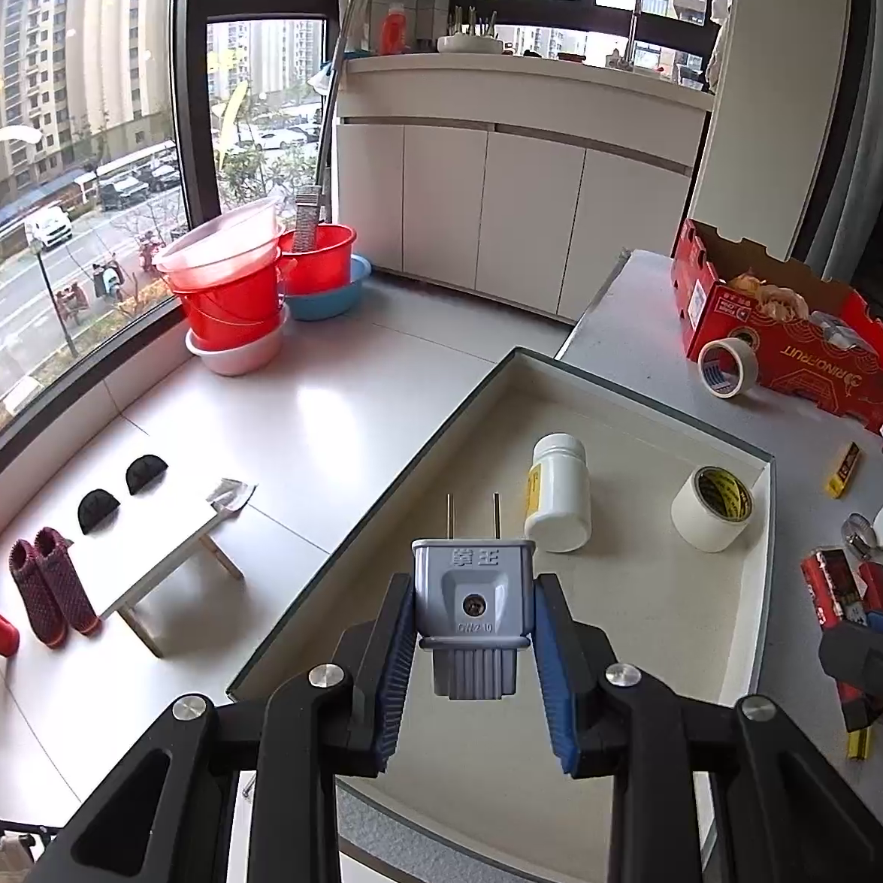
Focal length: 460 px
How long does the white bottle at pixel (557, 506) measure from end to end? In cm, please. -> 6.8
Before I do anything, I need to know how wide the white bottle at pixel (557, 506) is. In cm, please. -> 3.3
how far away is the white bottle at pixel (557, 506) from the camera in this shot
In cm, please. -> 22.9
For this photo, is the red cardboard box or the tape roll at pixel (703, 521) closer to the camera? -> tape roll
